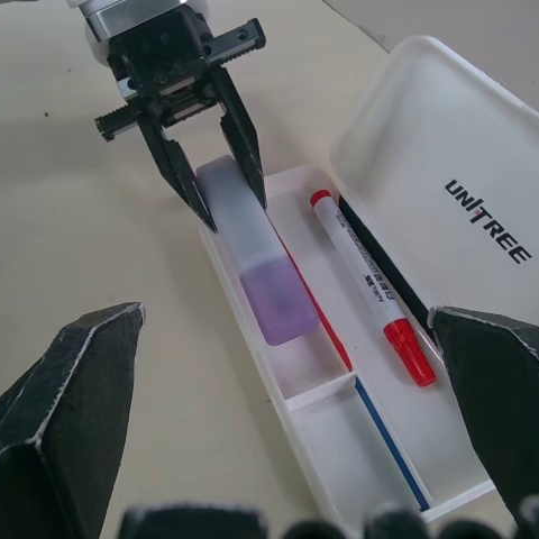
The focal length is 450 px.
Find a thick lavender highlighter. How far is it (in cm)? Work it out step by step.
Pixel: (257, 261)
Opposite edges: (230, 260), (279, 239)
Span in pixels = √((279 - 230)² + (260 - 239)²) = 53 px
True span ≈ 2.6 cm
Depth = focal length × true span / span in pixels = 450 × 2.6 / 53 = 22.1 cm
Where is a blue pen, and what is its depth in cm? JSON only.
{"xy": [387, 439], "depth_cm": 18.8}
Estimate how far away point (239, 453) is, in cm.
19.6
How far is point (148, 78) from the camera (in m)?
0.221
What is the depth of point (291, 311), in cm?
20.0
